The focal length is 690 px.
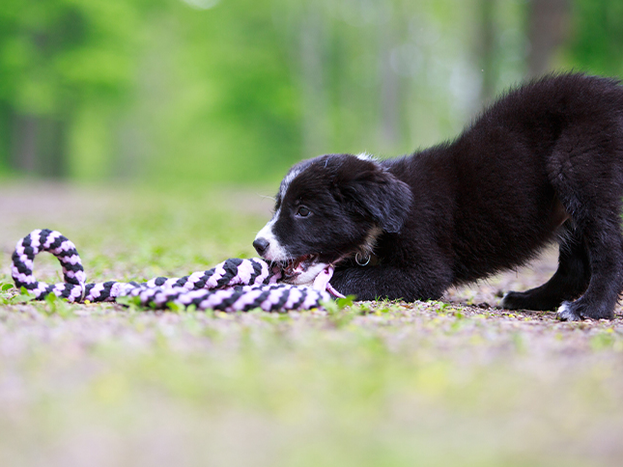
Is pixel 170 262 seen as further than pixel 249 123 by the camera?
No

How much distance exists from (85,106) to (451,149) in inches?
995

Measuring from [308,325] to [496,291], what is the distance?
3.02 metres

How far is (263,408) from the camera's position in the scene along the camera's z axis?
2.22m

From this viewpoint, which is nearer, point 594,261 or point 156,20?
point 594,261

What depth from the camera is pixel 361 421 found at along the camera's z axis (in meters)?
2.15

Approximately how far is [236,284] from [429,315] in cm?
121

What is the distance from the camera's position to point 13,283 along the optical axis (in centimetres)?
491

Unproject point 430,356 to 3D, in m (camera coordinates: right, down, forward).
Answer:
(0.49, 0.50, 2.82)

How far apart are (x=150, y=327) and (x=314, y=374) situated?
105 cm

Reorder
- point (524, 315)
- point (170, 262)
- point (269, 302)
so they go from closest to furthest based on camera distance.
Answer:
point (269, 302) → point (524, 315) → point (170, 262)

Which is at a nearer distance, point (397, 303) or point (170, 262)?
point (397, 303)

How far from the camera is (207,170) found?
42.2m

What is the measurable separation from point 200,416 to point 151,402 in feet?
0.61

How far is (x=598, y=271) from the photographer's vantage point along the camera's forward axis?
4296 mm

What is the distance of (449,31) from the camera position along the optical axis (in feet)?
96.6

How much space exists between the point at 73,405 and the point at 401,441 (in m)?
1.02

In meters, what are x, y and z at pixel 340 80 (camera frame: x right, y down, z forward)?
(1.50, -7.92, 35.84)

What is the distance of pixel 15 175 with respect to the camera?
85.6ft

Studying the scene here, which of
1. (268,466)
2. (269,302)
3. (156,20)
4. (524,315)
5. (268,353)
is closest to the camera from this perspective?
(268,466)

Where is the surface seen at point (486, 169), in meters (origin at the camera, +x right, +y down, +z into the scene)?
(1.17, -0.43, 4.61)

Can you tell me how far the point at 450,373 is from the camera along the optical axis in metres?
2.56

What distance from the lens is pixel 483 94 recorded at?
15.8 metres
